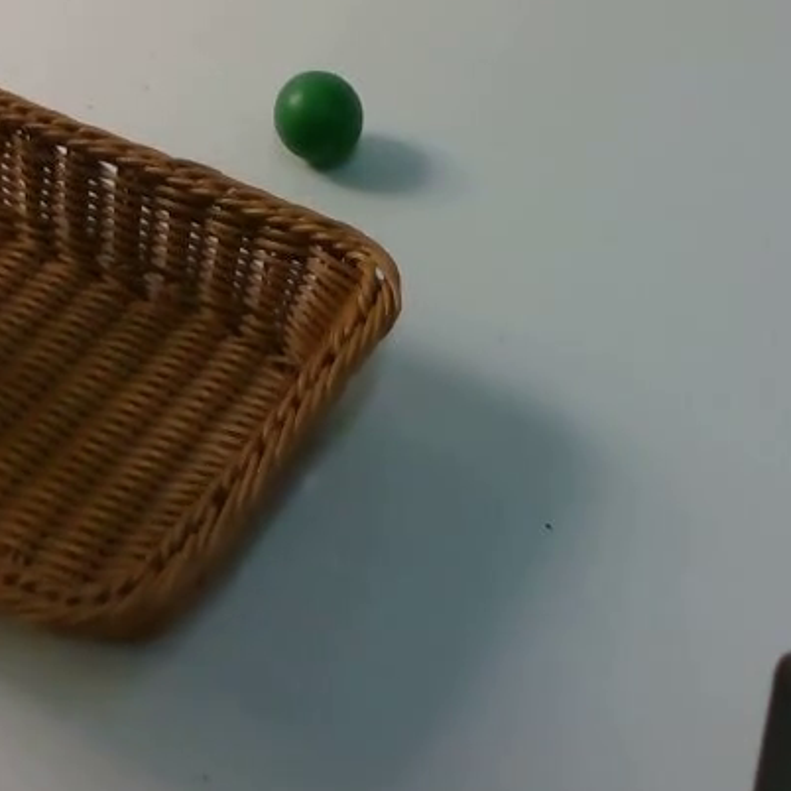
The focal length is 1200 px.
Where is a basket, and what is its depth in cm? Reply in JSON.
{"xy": [61, 398], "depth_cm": 49.0}
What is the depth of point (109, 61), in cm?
65.1
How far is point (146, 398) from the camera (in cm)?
49.0
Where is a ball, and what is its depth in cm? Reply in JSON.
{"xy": [317, 117], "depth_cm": 56.9}
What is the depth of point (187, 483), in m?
0.46
